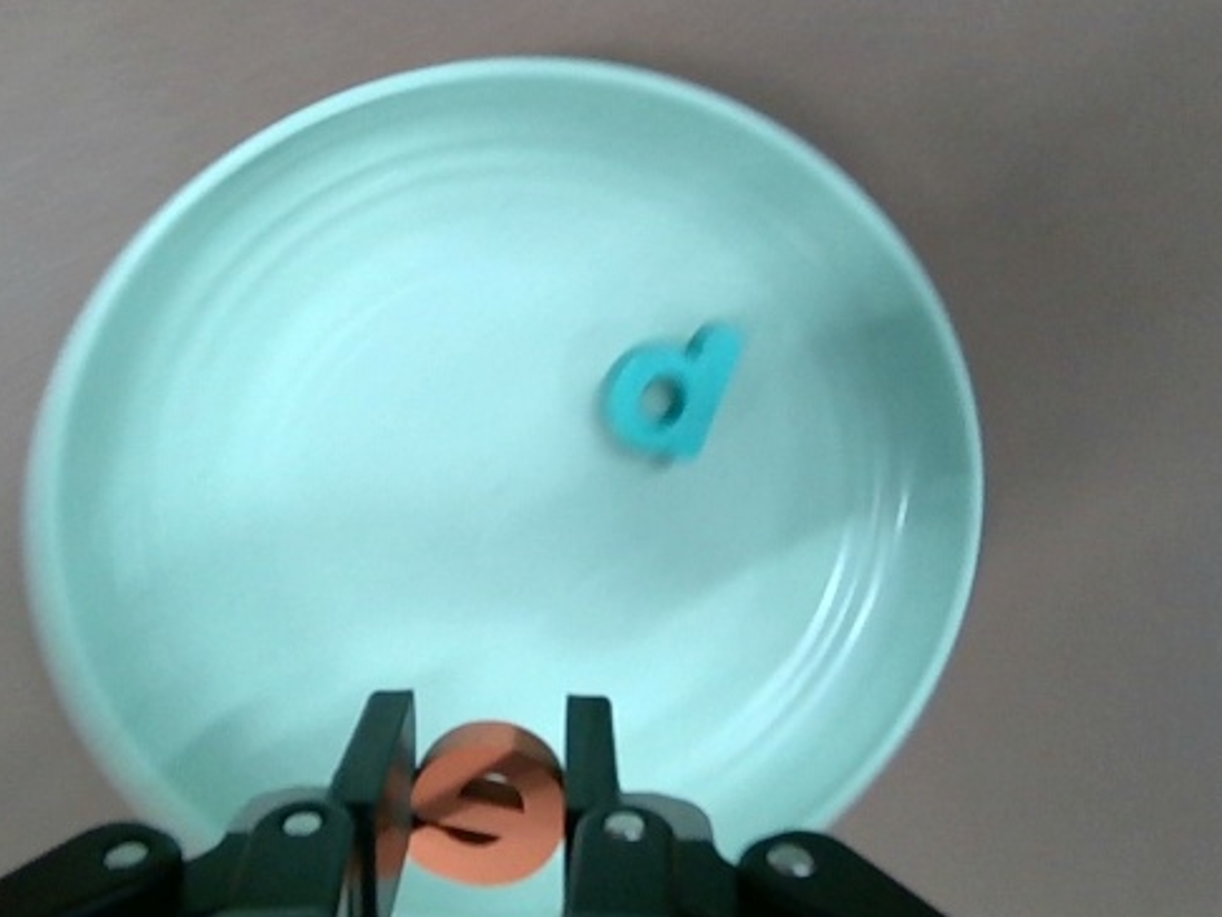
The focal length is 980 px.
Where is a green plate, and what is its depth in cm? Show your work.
Location: (331, 472)
Endpoints: (34, 450), (979, 459)
Apparent span = sqrt((979 - 34)^2 + (459 - 450)^2) = 945 px
Physical span ≈ 19.5 cm
Distance from the camera = focal length * physical span / apparent span = 980 * 19.5 / 945 = 20.2 cm
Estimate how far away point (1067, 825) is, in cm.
27.0
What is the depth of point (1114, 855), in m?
0.274
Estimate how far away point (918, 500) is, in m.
0.221
